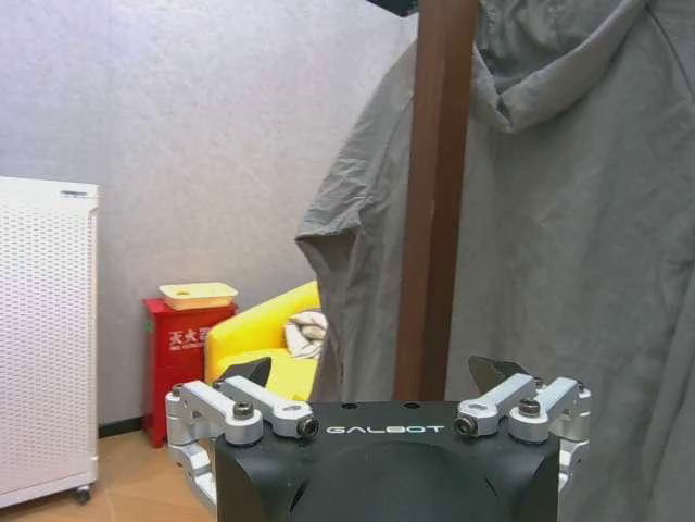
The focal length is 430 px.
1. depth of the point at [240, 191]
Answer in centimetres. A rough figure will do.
190 centimetres
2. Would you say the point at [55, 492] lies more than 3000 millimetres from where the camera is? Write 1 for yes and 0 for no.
0
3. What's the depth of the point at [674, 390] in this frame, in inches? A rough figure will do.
13 inches
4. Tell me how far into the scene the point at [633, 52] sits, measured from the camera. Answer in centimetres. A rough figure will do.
39 centimetres
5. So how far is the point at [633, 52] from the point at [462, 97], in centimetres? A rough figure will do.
16 centimetres
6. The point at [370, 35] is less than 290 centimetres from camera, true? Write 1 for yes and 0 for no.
1
